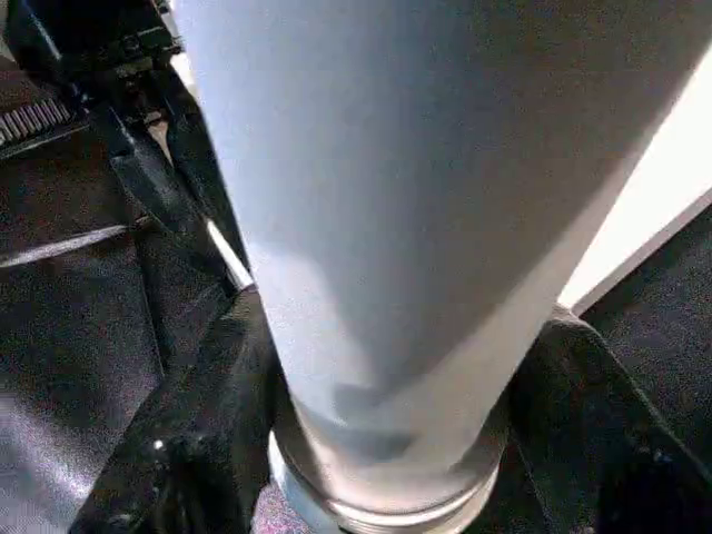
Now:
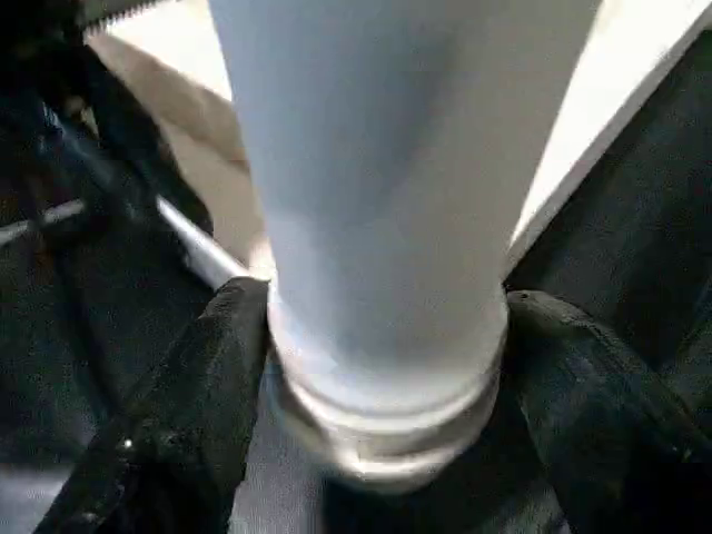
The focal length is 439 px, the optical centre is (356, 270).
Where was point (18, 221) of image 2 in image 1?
[99, 228]
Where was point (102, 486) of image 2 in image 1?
on the gripper
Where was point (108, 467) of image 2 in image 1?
on the gripper
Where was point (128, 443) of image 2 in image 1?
on the gripper
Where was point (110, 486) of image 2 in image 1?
on the gripper
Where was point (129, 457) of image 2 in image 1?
on the gripper
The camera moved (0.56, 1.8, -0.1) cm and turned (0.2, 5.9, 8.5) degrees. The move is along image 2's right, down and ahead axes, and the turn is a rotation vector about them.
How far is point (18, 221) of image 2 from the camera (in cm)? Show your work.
In image 1: (99, 228)
Lens distortion: small
With the camera's turn undone = (99, 228) rotated by (-0.2, -5.9, -8.5) degrees = (31, 271)
Disparity in y = 271 − 221 = 50 px
Pixels from centre = 271 − 270 = 1 px
Depth = (focal length × move down − pixels from centre × move ahead) / disparity = (439 × 1.8 − 1 × (-0.1)) / 50 = (790.2 − (-0.1)) / 50 = 790.3 / 50 = 15.8 cm
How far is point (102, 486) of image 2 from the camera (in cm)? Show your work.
In image 1: it moves with the camera, so can't triangulate
Depth by eye ≈ 5.1 cm
